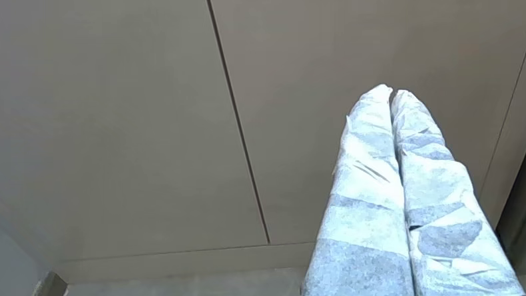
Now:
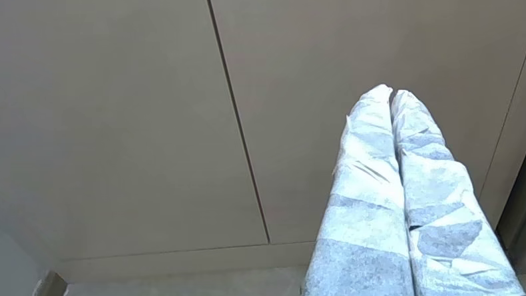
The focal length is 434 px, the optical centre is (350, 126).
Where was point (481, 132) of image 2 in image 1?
[480, 133]
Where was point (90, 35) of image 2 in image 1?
[90, 37]
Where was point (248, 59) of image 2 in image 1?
[248, 60]
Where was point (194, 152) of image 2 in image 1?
[193, 153]
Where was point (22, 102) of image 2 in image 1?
[22, 103]
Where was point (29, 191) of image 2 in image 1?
[29, 192]
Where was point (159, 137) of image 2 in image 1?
[159, 138]
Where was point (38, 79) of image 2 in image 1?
[39, 80]
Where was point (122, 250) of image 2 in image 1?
[122, 251]
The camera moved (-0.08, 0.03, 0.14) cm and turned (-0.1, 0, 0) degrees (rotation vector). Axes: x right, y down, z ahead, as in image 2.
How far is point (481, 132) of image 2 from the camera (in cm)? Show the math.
Match in image 1: (480, 133)
Lens distortion: small
With the camera's turn undone = (480, 133) rotated by (0.1, 0, 0) degrees = (480, 132)
Shift in x = 480 - 481 = -1 px, too small to triangulate
Estimated depth ≈ 80.6 cm
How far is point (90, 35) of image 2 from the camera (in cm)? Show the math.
Match in image 1: (90, 37)
Lens distortion: small
With the camera's turn undone = (90, 37) rotated by (0.1, 0, 0) degrees = (90, 36)
Shift in y = 36 - 35 = 1 px, too small to triangulate
Estimated depth ≈ 57.8 cm
